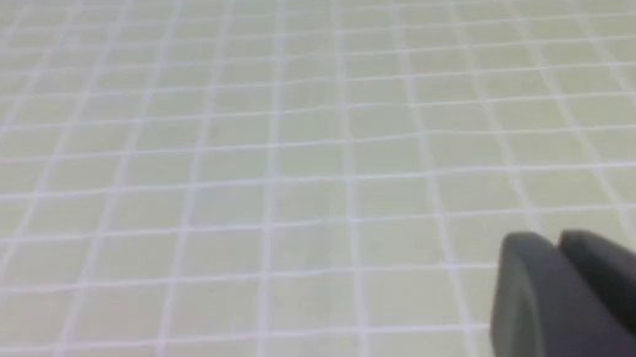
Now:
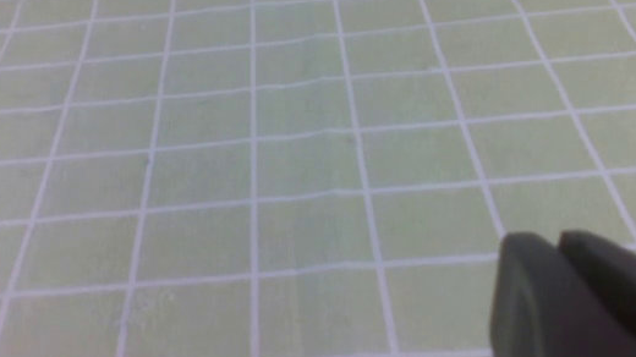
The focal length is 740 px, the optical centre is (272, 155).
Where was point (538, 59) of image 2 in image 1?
hidden
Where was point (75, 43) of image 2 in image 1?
[98, 214]
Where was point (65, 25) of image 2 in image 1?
[90, 192]
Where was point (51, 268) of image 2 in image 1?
out of view
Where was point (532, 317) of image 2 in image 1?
on the gripper
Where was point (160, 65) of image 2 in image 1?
[180, 246]
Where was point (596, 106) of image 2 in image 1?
hidden
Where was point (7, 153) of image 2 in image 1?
[21, 339]
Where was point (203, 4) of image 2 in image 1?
[226, 178]
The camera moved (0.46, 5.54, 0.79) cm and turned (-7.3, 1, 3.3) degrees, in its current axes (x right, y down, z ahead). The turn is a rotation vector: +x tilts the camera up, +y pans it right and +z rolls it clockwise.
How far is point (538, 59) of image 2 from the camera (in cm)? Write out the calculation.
In image 1: hidden, so can't triangulate
Estimated depth: about 41.2 cm
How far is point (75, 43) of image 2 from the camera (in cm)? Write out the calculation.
In image 1: (98, 214)
Lens distortion: small
Corrected for the turn = (98, 214) rotated by (7.3, -1, -3.3) degrees = (86, 130)
Parallax in y = 130 - 43 = 87 px
Pixels from centre = 130 - 155 = -25 px
Depth = (focal length * move down - pixels from centre * move ahead) / parallax = (740 * 5.54 - (-25) * 0.79) / 87 = (4099.6 - (-19.75)) / 87 = 4119.35 / 87 = 47.3 cm
